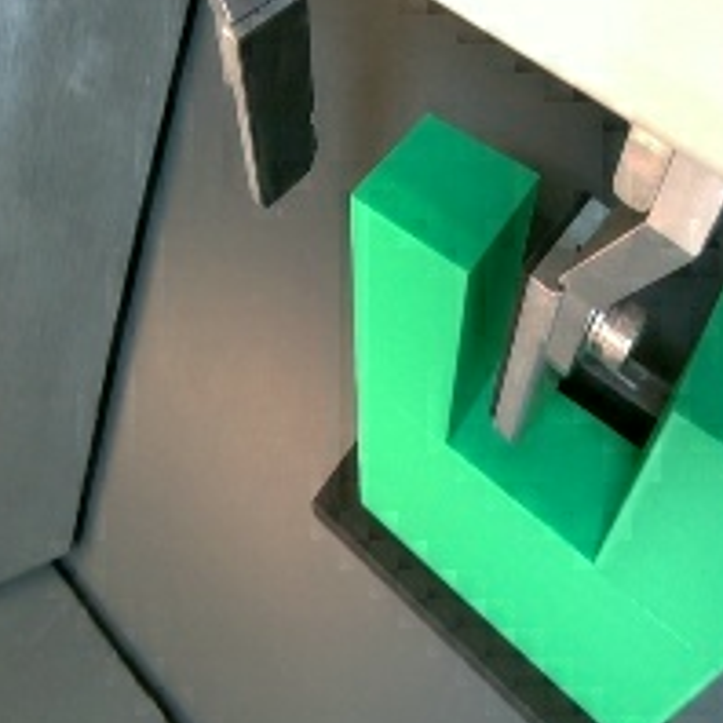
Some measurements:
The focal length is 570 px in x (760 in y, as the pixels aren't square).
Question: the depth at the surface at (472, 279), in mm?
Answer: 115

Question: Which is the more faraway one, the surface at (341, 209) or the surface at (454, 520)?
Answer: surface at (341, 209)

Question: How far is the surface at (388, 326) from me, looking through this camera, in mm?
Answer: 137

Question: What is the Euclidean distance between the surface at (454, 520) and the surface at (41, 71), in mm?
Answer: 232

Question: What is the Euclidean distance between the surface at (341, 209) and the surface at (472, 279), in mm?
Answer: 126

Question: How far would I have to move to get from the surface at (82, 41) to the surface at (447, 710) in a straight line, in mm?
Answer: 263

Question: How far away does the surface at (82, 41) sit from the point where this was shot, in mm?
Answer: 253

